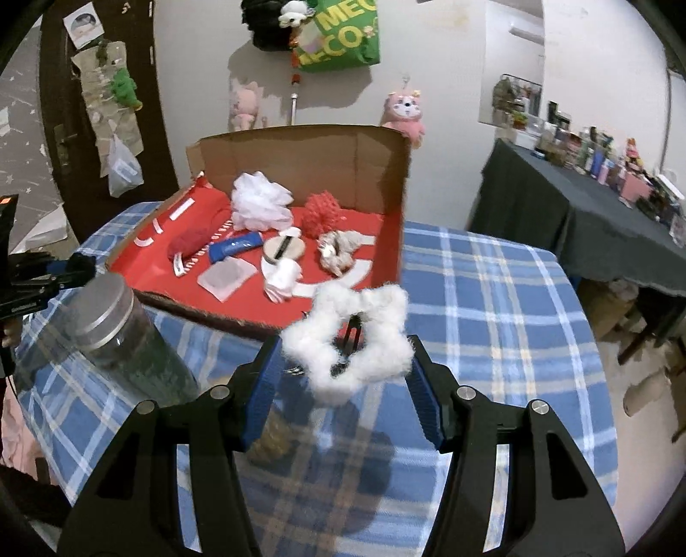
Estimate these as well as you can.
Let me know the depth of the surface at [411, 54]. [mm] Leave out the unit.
784
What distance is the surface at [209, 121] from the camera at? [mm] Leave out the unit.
1169
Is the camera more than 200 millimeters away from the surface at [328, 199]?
Yes
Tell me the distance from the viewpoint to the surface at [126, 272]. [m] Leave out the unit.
0.276
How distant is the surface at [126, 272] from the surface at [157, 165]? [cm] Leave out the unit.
145.3
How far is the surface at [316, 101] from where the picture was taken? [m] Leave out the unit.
1.019
